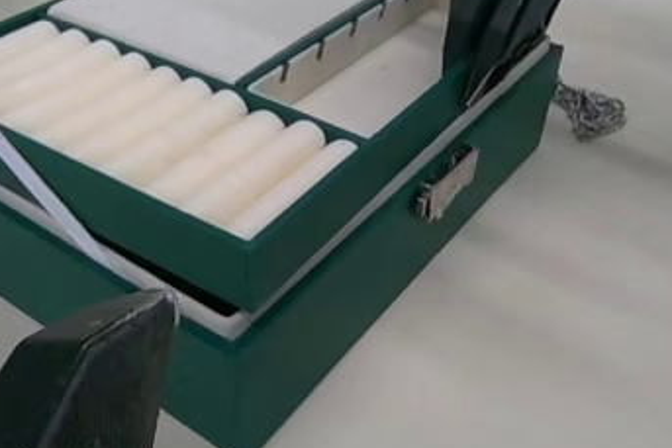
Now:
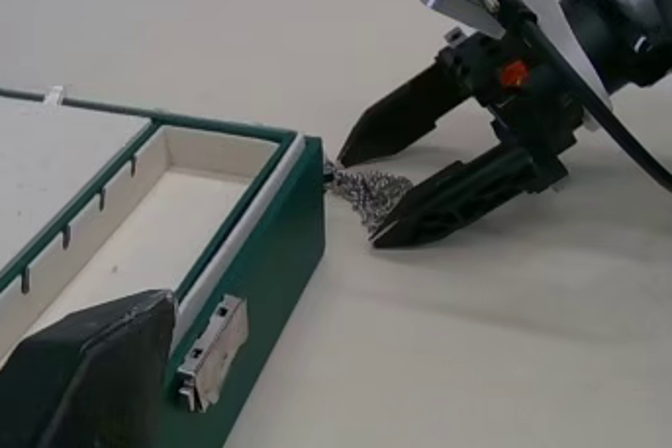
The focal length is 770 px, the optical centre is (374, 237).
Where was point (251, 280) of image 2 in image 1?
[480, 143]
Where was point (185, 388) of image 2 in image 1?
[422, 197]
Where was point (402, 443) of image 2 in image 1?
[562, 304]
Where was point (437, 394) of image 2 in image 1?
[601, 278]
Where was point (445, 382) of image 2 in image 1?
[610, 271]
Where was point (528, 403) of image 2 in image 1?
out of view
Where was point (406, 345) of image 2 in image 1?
[585, 235]
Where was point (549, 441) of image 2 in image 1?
out of view
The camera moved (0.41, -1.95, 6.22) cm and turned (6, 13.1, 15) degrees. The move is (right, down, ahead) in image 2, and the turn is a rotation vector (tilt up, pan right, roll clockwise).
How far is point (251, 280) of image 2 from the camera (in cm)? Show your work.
Same point in image 1: (480, 143)
Lens distortion: small
With the camera's turn undone = (480, 143) rotated by (-6, -13.1, -15) degrees = (288, 223)
Parallax in y = 223 − 280 = -57 px
Pixels from centre = 223 − 237 = -14 px
Depth = (focal length × move down − pixels from centre × move ahead) ÷ parallax = (770 × (-1.95) − (-14) × 6.22) ÷ (-57) = (-1501.5 − (-87.08)) ÷ (-57) = -1414.42 ÷ (-57) = 24.8 cm
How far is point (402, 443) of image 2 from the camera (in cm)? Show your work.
Same point in image 1: (562, 304)
Lens distortion: small
With the camera's turn undone = (562, 304) rotated by (-6, -13.1, -15) degrees = (406, 355)
Parallax in y = 355 − 443 = -88 px
Pixels from centre = 355 − 237 = 118 px
Depth = (focal length × move down − pixels from centre × move ahead) ÷ parallax = (770 × (-1.95) − 118 × 6.22) ÷ (-88) = (-1501.5 − 733.96) ÷ (-88) = -2235.46 ÷ (-88) = 25.4 cm
